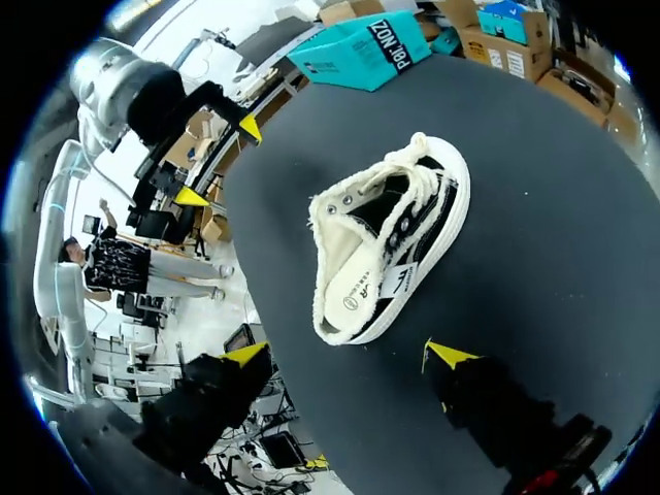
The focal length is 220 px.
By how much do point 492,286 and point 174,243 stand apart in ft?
8.91

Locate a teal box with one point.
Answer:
(361, 46)

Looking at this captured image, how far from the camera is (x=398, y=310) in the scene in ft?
0.75

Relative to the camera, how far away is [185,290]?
1.47m

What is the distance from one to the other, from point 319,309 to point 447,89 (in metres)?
0.43

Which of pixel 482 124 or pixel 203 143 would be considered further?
pixel 203 143

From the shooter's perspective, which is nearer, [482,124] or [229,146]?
[482,124]

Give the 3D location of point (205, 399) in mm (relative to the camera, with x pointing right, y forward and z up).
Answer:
(-46, 50, -46)

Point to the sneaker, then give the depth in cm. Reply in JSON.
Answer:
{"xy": [387, 253], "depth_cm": 16.3}

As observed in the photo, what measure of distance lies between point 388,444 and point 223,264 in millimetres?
2098

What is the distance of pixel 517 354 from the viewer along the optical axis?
6.00 inches

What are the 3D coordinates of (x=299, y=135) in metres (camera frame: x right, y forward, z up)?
(-0.106, 0.446, 0.304)

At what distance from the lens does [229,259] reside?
1.84m

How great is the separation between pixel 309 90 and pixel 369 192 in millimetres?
600

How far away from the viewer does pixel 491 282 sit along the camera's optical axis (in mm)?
187

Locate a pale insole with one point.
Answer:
(361, 294)

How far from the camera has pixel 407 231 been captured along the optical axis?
0.18m

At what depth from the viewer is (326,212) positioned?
0.20m

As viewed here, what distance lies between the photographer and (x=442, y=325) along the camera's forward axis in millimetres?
204
